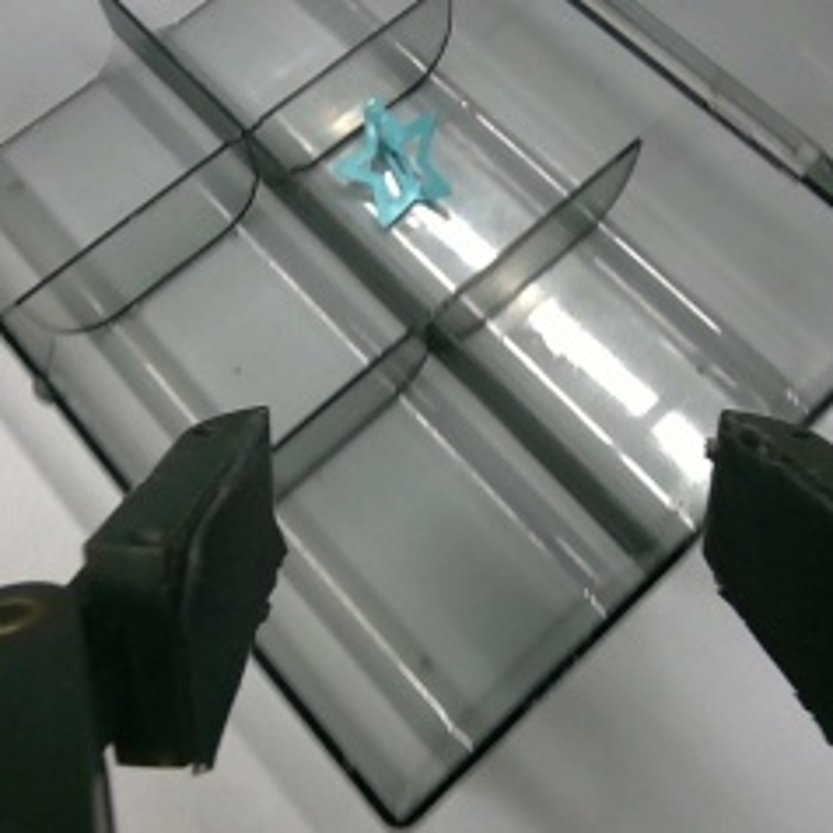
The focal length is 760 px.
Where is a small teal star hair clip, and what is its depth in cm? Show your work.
Pixel: (397, 169)
Edges: (364, 122), (433, 201)
Size in the image = √((433 − 364)² + (201 − 122)²) = 105 px
Physical size ≈ 2.6 cm
Depth = focal length × physical size ÷ size in the image = 760 × 2.6 ÷ 105 = 18.8 cm
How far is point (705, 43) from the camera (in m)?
0.195
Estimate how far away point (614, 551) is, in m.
0.158
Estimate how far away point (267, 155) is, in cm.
18.7
